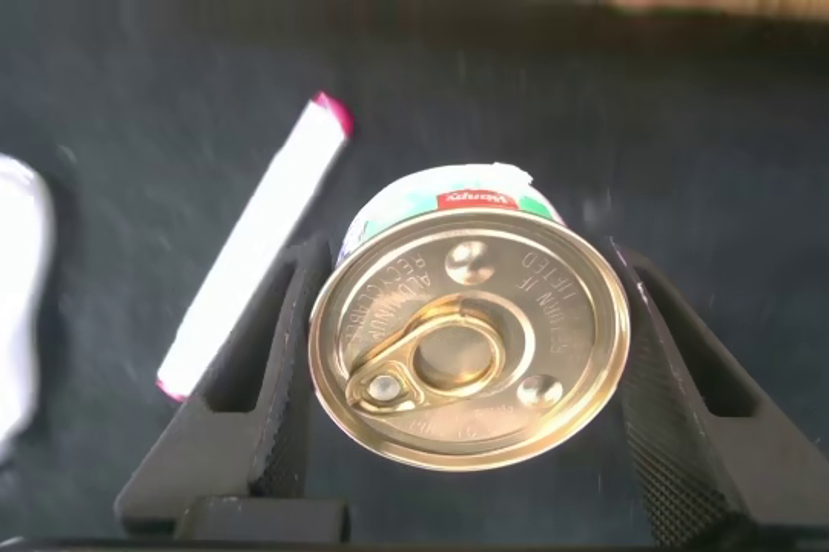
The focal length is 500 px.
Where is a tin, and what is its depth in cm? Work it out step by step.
Position in the image: (468, 345)
Opposite edges: (356, 218), (563, 441)
Span in pixels = √((563 − 356)² + (441 − 218)²) = 304 px
Real span ≈ 7.3 cm
Distance from the camera = focal length × real span / span in pixels = 500 × 7.3 / 304 = 12.0 cm
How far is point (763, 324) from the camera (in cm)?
21.5
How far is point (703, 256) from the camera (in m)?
0.208
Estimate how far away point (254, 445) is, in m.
0.076
